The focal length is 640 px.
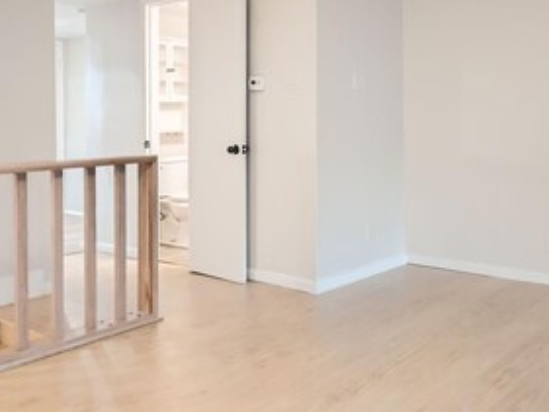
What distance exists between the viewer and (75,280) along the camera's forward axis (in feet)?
16.3

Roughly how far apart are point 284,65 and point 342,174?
0.84 metres

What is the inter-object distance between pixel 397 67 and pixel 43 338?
288 cm

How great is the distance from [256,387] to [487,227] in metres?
2.30

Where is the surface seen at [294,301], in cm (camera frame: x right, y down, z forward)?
(14, 58, 406)

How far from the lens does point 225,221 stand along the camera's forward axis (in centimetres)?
467

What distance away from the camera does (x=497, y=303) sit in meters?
3.78

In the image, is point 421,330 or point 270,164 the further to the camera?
point 270,164

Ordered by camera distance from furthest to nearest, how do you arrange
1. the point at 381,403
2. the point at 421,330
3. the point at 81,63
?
the point at 81,63
the point at 421,330
the point at 381,403

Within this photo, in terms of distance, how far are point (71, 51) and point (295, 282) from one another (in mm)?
4921

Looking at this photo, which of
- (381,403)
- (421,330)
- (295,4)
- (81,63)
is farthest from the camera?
(81,63)

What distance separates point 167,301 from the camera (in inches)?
166

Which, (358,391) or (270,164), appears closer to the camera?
(358,391)

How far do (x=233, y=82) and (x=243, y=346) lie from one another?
192cm

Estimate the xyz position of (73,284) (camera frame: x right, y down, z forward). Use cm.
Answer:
(-136, 52, 486)

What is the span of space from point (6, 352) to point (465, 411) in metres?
2.14

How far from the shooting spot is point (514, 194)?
421 centimetres

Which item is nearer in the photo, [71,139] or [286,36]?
[286,36]

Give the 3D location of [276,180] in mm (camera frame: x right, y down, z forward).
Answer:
(30, -182, 4388)

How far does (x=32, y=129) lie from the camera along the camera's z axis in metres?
4.33

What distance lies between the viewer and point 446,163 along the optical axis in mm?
4554

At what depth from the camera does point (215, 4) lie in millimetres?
4468

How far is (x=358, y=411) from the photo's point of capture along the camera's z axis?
255cm
